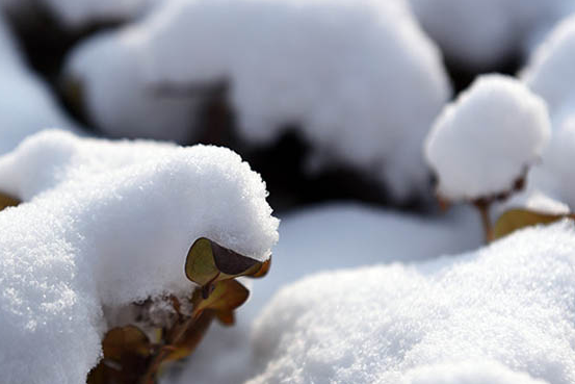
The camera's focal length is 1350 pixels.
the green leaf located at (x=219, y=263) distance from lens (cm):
29
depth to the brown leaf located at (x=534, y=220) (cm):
34
